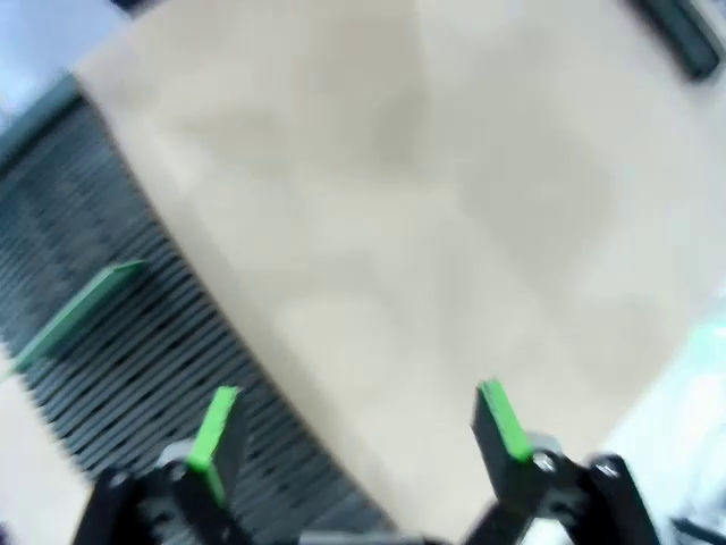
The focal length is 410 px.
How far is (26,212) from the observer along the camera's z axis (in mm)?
253

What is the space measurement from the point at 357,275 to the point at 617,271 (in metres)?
0.246

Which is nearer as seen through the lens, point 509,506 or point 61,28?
point 509,506

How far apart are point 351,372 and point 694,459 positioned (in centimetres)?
46.4

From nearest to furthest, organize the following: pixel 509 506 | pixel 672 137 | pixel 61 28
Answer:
pixel 509 506
pixel 61 28
pixel 672 137

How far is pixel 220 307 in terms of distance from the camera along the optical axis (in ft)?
0.959

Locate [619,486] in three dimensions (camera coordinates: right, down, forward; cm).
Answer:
(6.3, 5.1, 7.8)

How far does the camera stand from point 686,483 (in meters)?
0.360

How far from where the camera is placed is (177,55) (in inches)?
11.78

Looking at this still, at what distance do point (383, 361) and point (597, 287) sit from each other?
207mm

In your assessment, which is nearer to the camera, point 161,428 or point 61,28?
point 161,428

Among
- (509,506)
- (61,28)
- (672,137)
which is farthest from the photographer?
(672,137)

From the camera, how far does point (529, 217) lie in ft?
1.073

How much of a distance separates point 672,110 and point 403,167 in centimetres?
35.8

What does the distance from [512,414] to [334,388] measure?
203 millimetres

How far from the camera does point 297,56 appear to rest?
31.1 centimetres

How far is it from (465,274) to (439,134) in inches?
4.58

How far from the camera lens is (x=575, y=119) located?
0.339 m

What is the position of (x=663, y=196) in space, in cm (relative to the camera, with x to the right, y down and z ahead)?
(32.0, -8.7, 35.0)

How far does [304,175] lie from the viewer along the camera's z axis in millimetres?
306

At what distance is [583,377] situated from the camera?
0.327m

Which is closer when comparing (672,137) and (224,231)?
(224,231)

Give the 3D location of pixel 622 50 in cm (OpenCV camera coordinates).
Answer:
(30.1, -26.4, 35.5)
